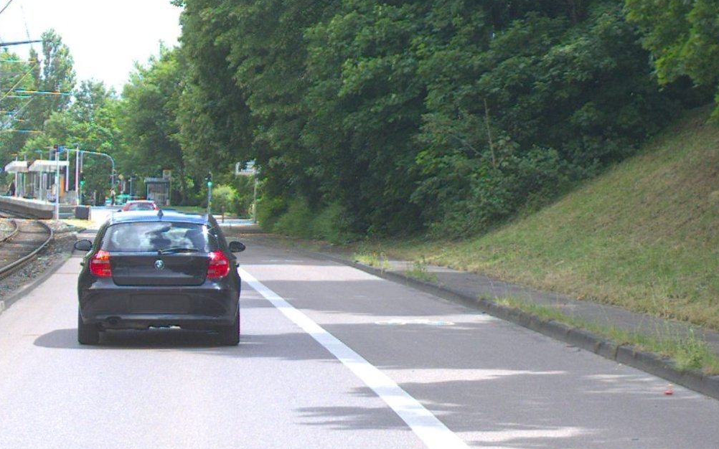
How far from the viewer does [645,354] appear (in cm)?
2318

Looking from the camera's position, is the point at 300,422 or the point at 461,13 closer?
the point at 300,422

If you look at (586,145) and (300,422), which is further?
(586,145)

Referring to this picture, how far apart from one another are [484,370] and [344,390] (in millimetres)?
2734

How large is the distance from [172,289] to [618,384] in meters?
5.84

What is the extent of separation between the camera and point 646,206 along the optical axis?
47847mm

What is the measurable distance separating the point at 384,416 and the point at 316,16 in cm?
5268

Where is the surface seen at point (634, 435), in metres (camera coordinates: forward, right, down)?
(16.31, 1.82, 1.39)

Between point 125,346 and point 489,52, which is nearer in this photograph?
point 125,346

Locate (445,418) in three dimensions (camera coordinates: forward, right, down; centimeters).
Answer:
(1748, 61, 137)

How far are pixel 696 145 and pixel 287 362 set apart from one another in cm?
3296

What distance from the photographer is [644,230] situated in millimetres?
43941

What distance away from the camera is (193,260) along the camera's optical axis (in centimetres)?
2470

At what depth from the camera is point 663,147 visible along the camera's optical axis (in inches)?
2301

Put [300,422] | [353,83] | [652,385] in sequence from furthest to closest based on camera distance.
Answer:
[353,83] > [652,385] > [300,422]

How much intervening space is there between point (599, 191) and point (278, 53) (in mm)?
17173

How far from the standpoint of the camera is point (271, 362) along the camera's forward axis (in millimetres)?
23318

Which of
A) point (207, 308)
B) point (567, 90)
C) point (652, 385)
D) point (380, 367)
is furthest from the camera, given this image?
point (567, 90)

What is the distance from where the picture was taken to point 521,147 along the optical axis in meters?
59.2

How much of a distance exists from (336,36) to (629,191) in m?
16.3

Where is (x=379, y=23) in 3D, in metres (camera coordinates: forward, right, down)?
(65.64, 0.54, -5.33)

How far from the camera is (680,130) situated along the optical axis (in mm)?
58800

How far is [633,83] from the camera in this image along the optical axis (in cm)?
5930
